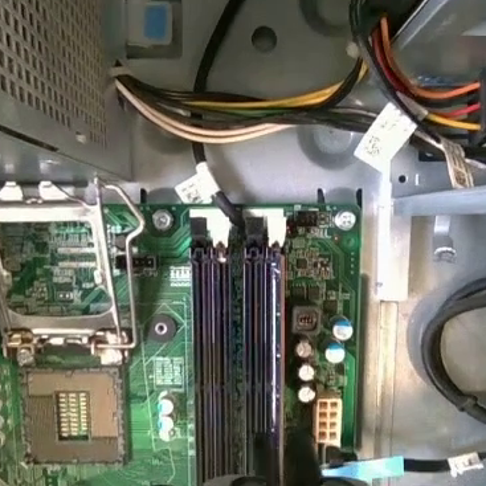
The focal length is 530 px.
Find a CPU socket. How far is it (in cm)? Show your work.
Pixel: (68, 412)
Edge pixels: (25, 416), (122, 416)
Apparent size = 122 - 25 = 97 px
Actual size ~ 4.0 cm
Distance from the camera = focal length * actual size / apparent size = 530 * 4.0 / 97 = 21.9 cm
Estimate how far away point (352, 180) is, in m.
0.216
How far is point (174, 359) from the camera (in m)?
0.216
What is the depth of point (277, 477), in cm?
13.3
